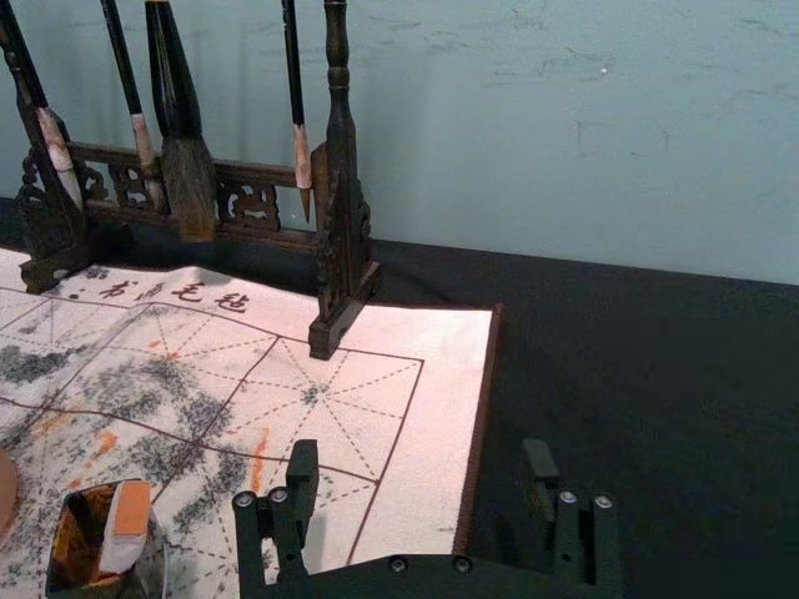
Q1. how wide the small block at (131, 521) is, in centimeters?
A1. about 1.1 cm

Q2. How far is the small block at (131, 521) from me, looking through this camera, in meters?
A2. about 0.178 m

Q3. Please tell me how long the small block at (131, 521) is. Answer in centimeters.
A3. about 2.0 cm

